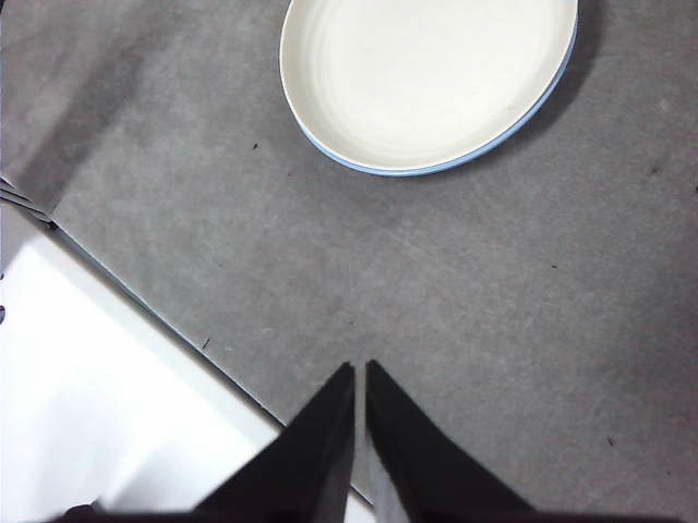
<question>Is the spot at pixel <200, 146> or the white plate located at <428, 76> the nearer one?
a: the spot at pixel <200, 146>
b: the white plate located at <428, 76></question>
<answer>b</answer>
<question>Is the spot at pixel <298, 348> or the spot at pixel <67, 414> the nearer one?
a: the spot at pixel <67, 414>
b: the spot at pixel <298, 348></question>
<answer>b</answer>
<question>Is the spot at pixel <514, 506> or the spot at pixel <206, 245> the nearer one?
a: the spot at pixel <206, 245>
b: the spot at pixel <514, 506></question>
<answer>b</answer>
<question>Is the spot at pixel <113, 109> or the spot at pixel <431, 497> the nearer one?
a: the spot at pixel <113, 109>
b: the spot at pixel <431, 497></question>
<answer>b</answer>
